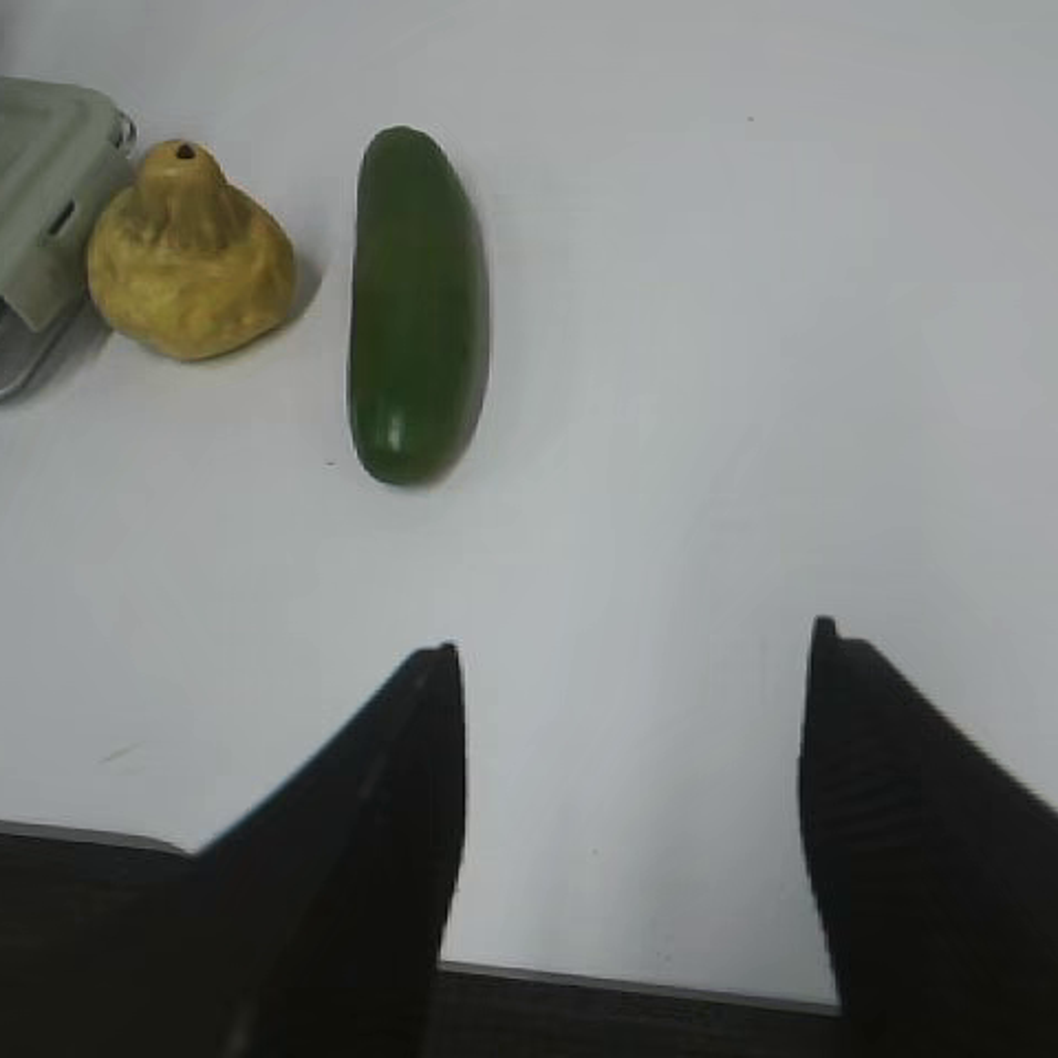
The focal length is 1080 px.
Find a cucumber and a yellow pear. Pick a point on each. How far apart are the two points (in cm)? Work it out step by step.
Cucumber: at (415, 384), depth ≈ 38.5 cm
Yellow pear: at (190, 265), depth ≈ 39.7 cm
Difference across the image ≈ 9.5 cm
Depth difference = 39.7 − 38.5 = 1.2 cm
Distance = √(difference across the image² + depth difference²) = √(9.5² + 1.2²) = 9.6 cm
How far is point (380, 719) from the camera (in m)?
0.099
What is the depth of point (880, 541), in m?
0.382
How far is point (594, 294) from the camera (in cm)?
45.4
